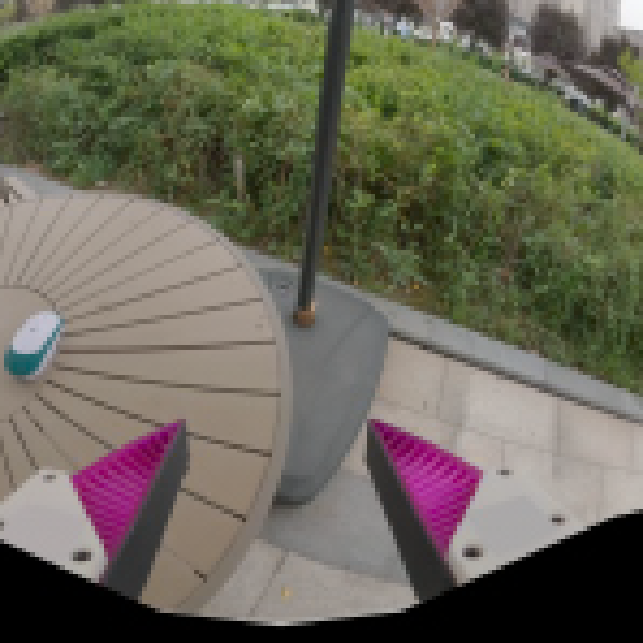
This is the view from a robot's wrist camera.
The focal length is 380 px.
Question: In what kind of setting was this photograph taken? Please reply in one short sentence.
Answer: It was taken outdoors, in a paved area bordered by greenery.

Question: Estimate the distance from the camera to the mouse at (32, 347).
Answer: about 0.33 meters

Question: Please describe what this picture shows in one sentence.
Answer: A gripper with two magenta-lined fingers is held near a round slatted table bearing a small white and teal object, beside a dark pole in a grey base, with dense green shrubs behind.

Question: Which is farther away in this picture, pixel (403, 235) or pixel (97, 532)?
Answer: pixel (403, 235)

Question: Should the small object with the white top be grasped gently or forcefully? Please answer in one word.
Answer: Gently

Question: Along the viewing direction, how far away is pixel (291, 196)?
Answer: about 1.58 meters

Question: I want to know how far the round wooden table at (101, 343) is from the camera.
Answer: about 0.39 meters

